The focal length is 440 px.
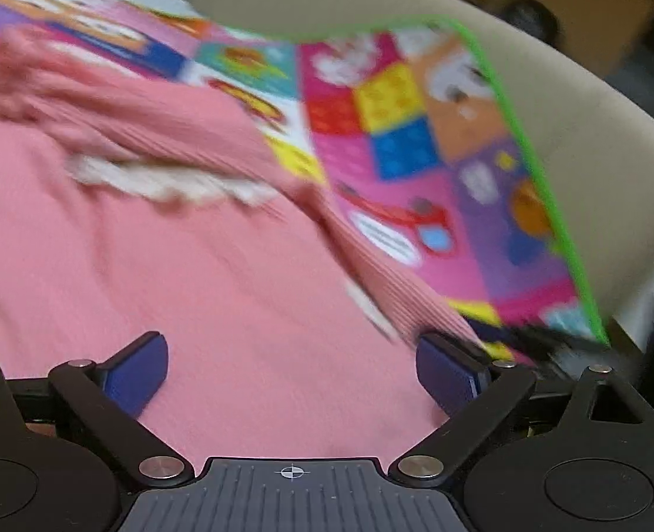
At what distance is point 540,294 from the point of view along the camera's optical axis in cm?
45.4

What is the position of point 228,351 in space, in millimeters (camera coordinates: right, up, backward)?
(-45, -40, -199)

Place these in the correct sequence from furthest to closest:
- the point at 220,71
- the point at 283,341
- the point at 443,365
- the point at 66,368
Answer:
the point at 220,71 → the point at 283,341 → the point at 443,365 → the point at 66,368

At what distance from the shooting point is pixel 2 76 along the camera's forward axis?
0.176 meters

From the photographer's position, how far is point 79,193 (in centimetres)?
18.9

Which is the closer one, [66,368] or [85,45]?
[66,368]

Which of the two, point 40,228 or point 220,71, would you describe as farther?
point 220,71

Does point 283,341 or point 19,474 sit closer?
point 19,474

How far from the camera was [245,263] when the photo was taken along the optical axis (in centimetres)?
25.3

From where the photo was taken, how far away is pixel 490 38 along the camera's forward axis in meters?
0.548

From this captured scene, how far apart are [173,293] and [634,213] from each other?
0.486 meters

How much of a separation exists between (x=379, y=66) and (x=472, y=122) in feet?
0.673

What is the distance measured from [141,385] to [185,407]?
0.053 m

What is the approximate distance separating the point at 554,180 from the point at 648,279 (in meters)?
0.170

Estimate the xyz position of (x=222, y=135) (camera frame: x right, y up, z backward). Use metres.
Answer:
(-0.075, 0.094, -0.302)

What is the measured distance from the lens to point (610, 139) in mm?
437

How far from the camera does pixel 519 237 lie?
48.3 cm

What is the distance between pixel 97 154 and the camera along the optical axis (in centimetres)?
21.3

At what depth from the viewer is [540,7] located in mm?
937

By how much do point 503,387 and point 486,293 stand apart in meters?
0.420

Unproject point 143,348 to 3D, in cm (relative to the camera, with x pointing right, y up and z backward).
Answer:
(-5.2, -2.4, -11.6)

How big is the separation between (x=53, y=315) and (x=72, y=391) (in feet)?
0.266

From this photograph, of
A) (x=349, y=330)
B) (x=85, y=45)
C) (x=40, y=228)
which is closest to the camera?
(x=40, y=228)
